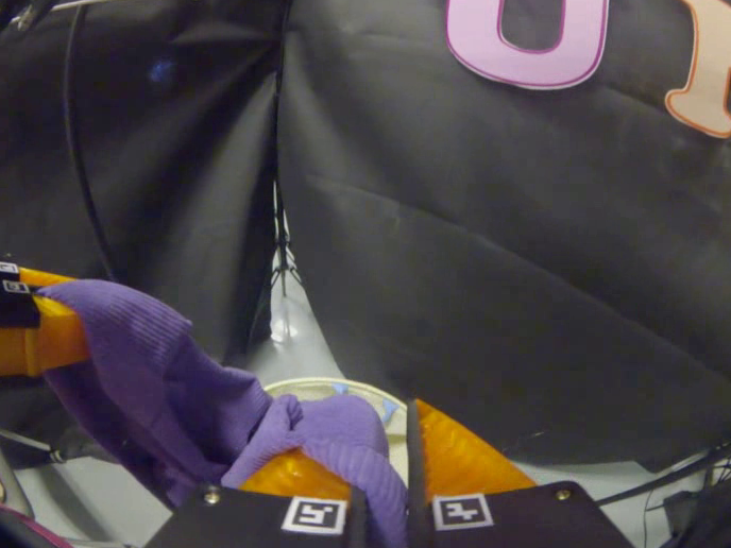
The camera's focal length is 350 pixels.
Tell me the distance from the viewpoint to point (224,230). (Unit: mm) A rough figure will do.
Around 658 mm
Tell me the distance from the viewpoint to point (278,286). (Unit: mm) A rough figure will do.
Around 939 mm
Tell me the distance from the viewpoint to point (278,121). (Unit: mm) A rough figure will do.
Around 618 mm
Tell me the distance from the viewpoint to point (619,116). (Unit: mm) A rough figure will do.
Around 304 mm
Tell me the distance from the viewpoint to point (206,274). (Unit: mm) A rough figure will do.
Around 680 mm
